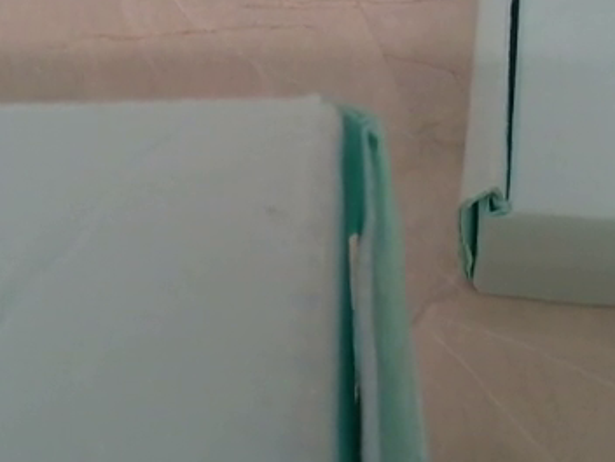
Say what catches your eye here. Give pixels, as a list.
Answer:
- blank [376, 447]
- broad pale panel [51, 394]

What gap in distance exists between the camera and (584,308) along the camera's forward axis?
0.136 meters

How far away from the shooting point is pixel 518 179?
0.346 ft

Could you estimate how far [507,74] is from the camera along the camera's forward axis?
112 millimetres

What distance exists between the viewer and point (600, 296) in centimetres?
13.0

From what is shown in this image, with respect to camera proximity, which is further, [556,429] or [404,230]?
[404,230]

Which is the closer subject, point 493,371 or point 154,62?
point 493,371

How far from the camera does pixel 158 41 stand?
0.593 feet

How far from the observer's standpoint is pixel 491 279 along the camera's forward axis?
5.22 inches

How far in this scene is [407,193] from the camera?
6.00 inches

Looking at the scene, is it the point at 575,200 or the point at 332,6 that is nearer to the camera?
the point at 575,200

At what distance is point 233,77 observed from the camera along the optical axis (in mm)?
172

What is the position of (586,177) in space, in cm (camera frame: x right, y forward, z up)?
(4.3, 10.4, 0.8)

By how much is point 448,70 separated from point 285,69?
0.129ft

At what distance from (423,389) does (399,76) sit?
0.074 m

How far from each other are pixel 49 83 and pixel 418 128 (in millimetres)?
97

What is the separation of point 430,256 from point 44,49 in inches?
4.60

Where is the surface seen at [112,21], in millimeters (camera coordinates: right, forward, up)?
(-51, 186, 55)
